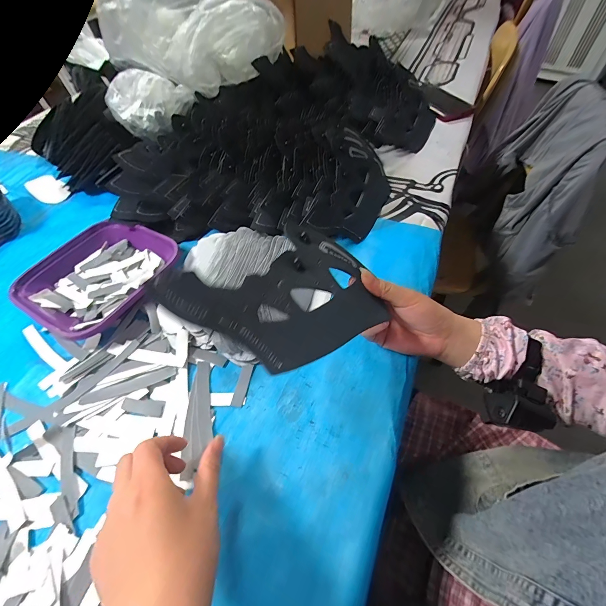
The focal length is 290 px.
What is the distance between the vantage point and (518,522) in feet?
0.77

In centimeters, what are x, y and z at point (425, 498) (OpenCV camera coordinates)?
(15.3, 24.3, 36.6)

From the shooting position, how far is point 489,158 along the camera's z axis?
606 millimetres

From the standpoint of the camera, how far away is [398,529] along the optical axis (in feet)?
1.26

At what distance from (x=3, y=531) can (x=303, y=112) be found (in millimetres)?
645

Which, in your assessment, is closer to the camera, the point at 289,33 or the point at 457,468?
the point at 457,468

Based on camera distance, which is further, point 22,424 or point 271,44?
point 271,44

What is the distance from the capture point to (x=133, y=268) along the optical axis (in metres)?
0.42

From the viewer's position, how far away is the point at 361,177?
0.46 metres

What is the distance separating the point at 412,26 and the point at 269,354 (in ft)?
2.69

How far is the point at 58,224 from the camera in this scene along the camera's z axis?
503mm

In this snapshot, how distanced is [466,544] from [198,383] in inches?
12.53

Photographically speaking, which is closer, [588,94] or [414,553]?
[414,553]

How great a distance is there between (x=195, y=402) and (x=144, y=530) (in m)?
0.14

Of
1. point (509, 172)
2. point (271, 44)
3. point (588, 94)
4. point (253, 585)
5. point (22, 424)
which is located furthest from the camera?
point (509, 172)

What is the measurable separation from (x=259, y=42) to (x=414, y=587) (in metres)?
0.76

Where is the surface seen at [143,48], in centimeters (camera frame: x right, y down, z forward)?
(-25.6, -40.9, 47.1)

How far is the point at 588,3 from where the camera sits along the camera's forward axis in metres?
0.77

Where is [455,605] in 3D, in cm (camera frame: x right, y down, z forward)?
(14.4, 28.6, 27.7)

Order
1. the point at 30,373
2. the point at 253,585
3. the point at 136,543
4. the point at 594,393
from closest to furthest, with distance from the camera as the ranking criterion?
the point at 136,543 < the point at 253,585 < the point at 594,393 < the point at 30,373

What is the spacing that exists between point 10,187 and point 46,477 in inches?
23.26

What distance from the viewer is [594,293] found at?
1109 millimetres

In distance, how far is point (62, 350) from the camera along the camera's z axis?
0.36m
